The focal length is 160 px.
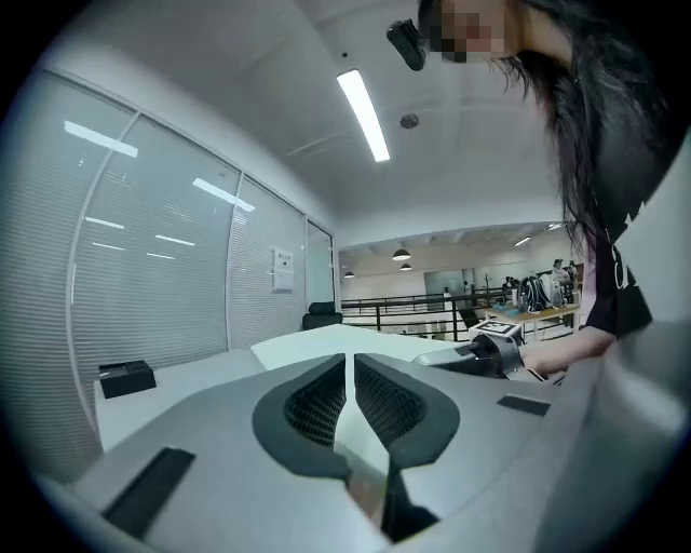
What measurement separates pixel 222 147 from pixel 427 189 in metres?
2.993

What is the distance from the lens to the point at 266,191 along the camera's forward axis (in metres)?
1.539

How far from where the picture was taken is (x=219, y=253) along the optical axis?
106.0 cm

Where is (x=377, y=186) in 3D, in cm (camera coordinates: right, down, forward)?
(61.0, -172.7, 290.2)

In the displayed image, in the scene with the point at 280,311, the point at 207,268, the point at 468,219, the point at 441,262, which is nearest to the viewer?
the point at 207,268

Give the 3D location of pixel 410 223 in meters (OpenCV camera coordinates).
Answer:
(1.125, -0.907, 2.645)

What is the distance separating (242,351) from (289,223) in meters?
1.493

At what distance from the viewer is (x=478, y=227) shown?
7.233 feet

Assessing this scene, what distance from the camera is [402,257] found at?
3.858 metres

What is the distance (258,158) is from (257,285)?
1.365 metres

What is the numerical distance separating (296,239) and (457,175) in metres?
2.979

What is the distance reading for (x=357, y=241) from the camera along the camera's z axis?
2.979 metres

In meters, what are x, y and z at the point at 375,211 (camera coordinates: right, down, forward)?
(0.548, -1.200, 2.902)

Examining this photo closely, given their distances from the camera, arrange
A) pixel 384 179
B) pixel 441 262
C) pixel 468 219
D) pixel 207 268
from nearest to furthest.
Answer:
1. pixel 207 268
2. pixel 468 219
3. pixel 384 179
4. pixel 441 262

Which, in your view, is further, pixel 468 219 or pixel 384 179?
pixel 384 179

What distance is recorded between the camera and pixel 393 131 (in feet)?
5.876

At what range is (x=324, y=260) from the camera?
2.704m

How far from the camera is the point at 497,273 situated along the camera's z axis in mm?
3577

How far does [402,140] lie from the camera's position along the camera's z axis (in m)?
1.968

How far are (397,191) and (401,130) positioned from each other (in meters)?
1.117

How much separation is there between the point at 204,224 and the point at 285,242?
0.926m

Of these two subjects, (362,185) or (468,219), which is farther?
(362,185)

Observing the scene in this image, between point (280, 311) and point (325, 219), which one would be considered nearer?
point (280, 311)
